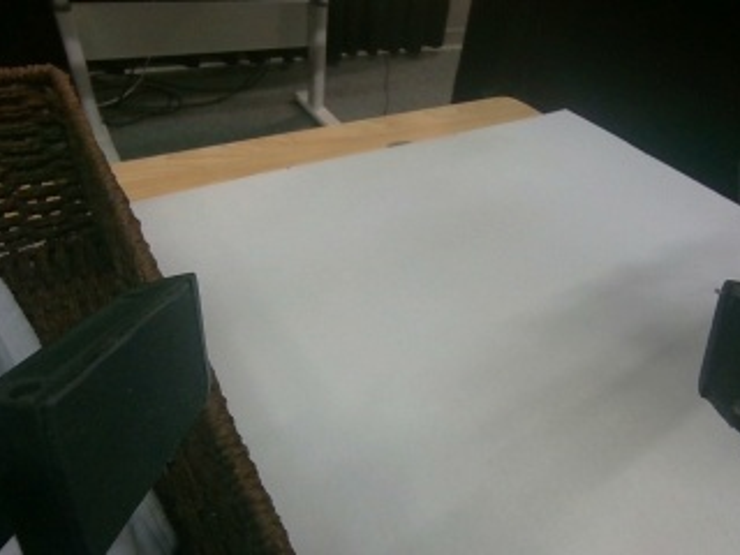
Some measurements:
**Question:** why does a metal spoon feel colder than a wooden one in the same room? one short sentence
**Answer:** metal conducts heat away from your hand faster than wood does.

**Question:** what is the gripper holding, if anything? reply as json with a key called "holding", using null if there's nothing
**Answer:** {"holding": null}

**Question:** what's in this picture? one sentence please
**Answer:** a robot gripper's dark fingers are seen over a wooden table covered by a big white sheet, with a brown woven basket on the left and some cables and metal legs on the floor behind.

**Question:** i need the depth for pixel column 512, row 72
No need to be exact. Spell it out.
**Answer:** One hundred forty-five centimetres.

**Question:** What's the depth of pixel column 116, row 415 in this frame? No need to be exact. Spell it out.
**Answer:** Seven centimetres.

**Question:** I'd like the distance from the camera to the point seen at column 21, row 174. No need to be exact. Spell it out.
**Answer:** Thirty-one centimetres.

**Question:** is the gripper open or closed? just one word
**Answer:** open

